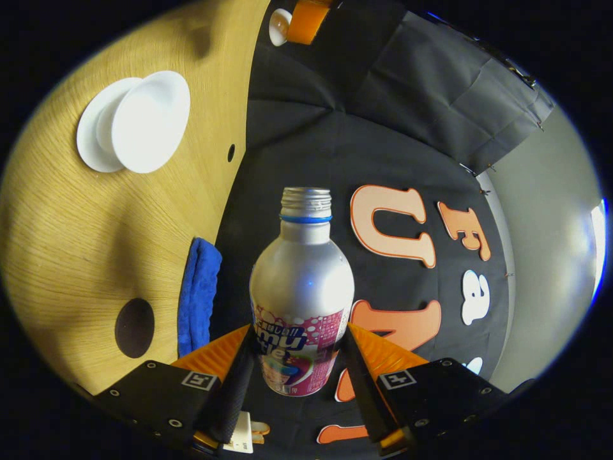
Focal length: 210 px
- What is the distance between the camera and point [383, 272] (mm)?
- Approximately 505 mm.
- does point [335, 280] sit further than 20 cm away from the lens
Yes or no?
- No.
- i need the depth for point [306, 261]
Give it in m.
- Approximately 0.095 m.
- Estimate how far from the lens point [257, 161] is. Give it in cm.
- Approximately 61.9 cm.
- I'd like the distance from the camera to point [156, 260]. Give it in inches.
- Approximately 8.8 in.
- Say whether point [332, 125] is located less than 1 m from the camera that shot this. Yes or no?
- Yes.
